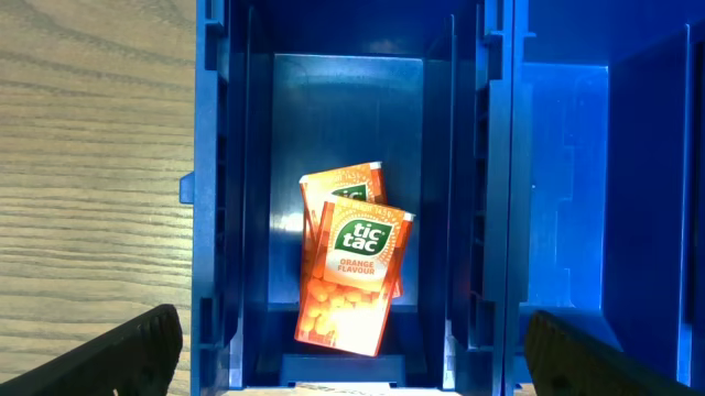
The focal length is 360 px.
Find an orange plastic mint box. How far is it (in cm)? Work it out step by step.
Location: (366, 229)
Edges: (335, 347), (371, 203)
Apparent size = √((371 - 335)² + (347 - 203)²) = 148 px
Actual size ≈ 6.3 cm
Distance from the camera = focal length × actual size / apparent size = 360 × 6.3 / 148 = 15.3 cm
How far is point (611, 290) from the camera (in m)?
0.189
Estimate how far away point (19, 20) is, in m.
0.193
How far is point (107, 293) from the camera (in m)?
0.194
